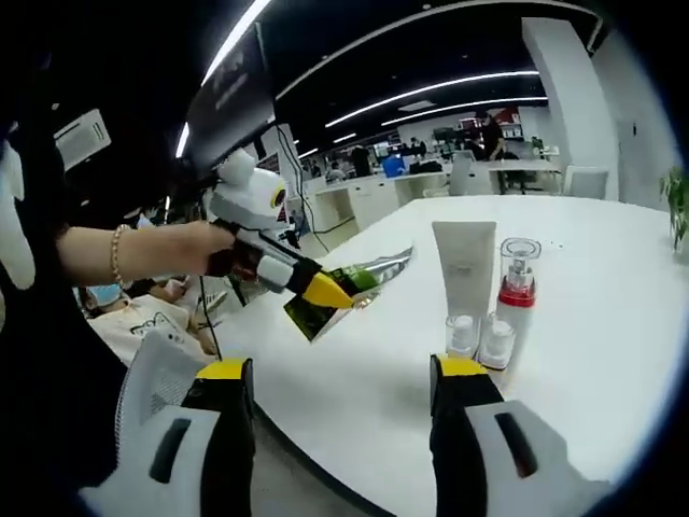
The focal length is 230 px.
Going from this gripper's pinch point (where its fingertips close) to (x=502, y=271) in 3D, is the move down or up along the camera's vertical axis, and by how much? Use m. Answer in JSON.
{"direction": "up", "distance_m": 0.045}

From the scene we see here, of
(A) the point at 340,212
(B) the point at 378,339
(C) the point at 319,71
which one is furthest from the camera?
(A) the point at 340,212

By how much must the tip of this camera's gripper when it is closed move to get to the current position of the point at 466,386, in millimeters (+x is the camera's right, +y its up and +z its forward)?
(38, 5, -57)

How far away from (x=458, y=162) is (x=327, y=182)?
2.701 meters

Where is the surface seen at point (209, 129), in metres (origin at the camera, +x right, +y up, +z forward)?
(-0.495, 0.488, 0.648)

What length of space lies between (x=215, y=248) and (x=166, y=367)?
0.188 meters

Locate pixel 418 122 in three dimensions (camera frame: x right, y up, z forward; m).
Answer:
(1.938, 3.464, 4.760)

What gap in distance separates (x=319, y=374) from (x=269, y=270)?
195mm

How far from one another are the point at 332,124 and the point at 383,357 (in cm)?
565.6

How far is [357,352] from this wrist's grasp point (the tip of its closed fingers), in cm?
22.2

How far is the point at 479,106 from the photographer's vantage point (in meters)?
3.765

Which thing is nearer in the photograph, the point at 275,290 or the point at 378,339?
the point at 275,290

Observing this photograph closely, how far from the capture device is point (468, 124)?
12.498 feet

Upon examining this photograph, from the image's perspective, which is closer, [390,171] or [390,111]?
[390,171]

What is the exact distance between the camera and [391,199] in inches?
107.88

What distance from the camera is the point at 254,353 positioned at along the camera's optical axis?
1.281ft

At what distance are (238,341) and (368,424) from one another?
1.129ft

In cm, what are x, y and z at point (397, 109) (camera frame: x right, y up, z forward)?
(140.9, 375.3, 467.2)

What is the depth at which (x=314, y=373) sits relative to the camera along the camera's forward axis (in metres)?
0.314

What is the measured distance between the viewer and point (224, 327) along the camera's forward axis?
51.2cm

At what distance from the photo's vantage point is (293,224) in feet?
2.315

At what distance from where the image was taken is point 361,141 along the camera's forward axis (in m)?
5.059

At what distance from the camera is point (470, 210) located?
0.788 m

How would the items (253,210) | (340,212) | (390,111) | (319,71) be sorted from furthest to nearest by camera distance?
(390,111) → (340,212) → (319,71) → (253,210)

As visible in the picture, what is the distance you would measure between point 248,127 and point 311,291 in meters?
0.565

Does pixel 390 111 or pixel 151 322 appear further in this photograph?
pixel 390 111

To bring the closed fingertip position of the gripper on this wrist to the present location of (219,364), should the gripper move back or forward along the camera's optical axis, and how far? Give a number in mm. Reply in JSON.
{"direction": "back", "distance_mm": 36}
